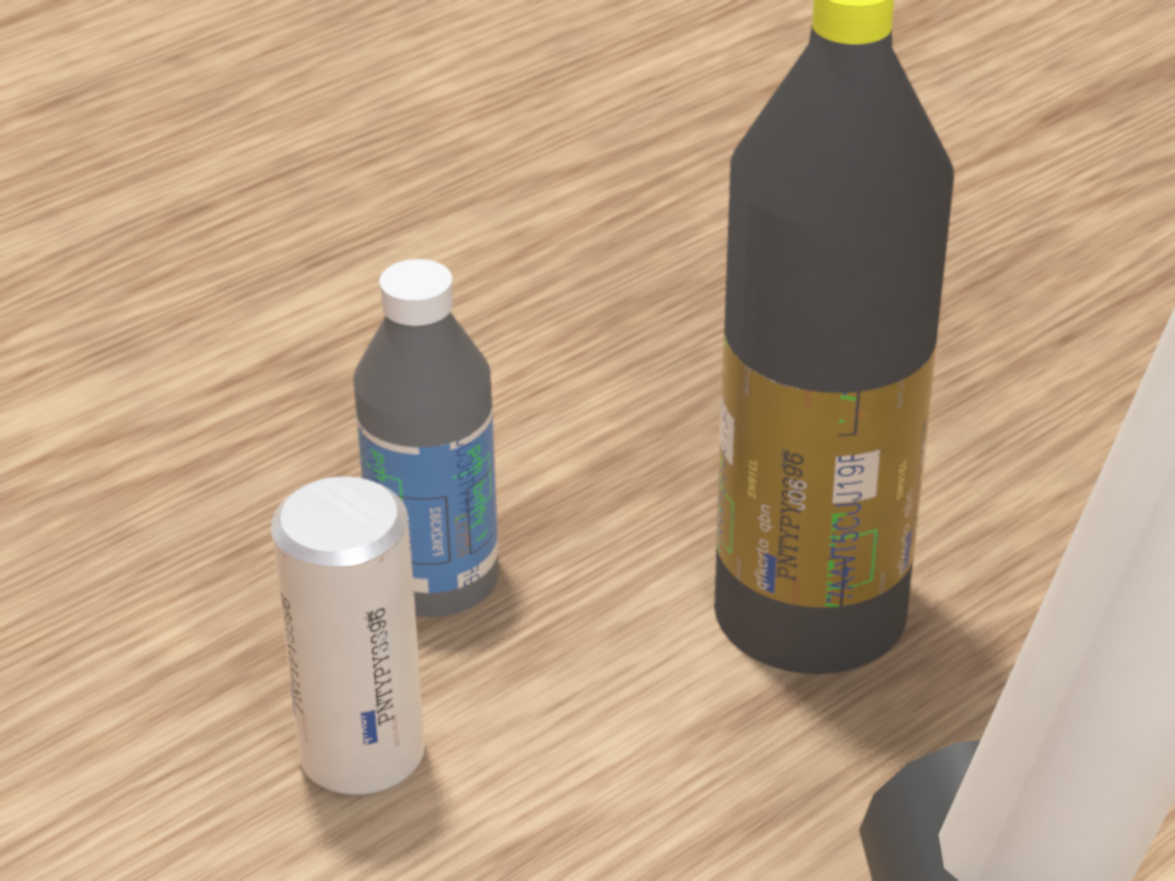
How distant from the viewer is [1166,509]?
0.568 metres

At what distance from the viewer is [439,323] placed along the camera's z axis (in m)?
0.959

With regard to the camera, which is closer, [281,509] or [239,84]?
[281,509]

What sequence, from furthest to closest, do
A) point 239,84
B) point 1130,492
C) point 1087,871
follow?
point 239,84
point 1087,871
point 1130,492

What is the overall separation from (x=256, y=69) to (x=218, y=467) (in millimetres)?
404

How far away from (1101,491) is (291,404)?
63.8 centimetres

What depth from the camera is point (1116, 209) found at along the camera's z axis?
1.301 meters

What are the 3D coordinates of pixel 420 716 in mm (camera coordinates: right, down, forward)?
(-69, 115, 947)

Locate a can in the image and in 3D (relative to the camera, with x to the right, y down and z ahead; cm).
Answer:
[350,633], at (-9.3, 7.5, 88.7)

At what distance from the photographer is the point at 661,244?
1276 mm

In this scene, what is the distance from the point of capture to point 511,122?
1.383 meters

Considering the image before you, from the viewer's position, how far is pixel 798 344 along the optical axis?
0.897m

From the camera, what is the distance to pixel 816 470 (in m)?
0.932

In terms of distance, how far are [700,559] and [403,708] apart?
0.195 metres

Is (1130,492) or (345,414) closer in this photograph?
(1130,492)

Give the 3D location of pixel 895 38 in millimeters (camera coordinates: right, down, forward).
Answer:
(198, -259, 1464)

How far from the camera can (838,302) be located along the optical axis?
88.1 cm

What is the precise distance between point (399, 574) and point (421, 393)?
0.343ft
